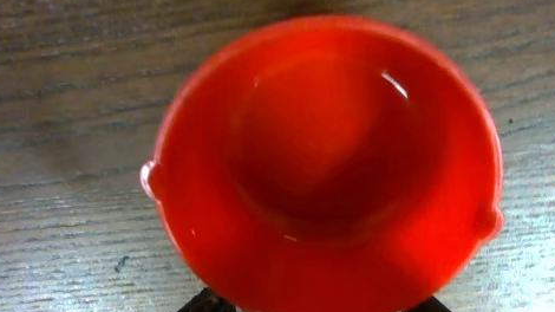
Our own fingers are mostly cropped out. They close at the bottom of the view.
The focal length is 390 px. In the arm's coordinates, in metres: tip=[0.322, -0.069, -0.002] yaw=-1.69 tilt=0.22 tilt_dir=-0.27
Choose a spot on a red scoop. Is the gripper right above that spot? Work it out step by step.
Red scoop: pixel (325, 169)
Going straight down, the gripper lands at: (321, 305)
Gap right in the image ≈ 0.001 m
Gap up in the image ≈ 0.033 m
Image right, in the arm's axes = (cos(yaw), sin(yaw)) = (cos(-1.69), sin(-1.69)) = (-0.119, -0.993)
Image up, in the arm's axes = (-sin(yaw), cos(yaw)) = (0.993, -0.119)
Move = gap right × image right + gap up × image up = 0.001 × (-0.119, -0.993) + 0.033 × (0.993, -0.119) = (0.033, -0.005) m
Target = tip + move = (0.322, -0.069) + (0.033, -0.005) = (0.355, -0.074) m
Length of the move = √(0.033² + (-0.005)²) = 0.033 m
Lined up (within 0.02 m)? 0.033 ≥ 0.02, so no
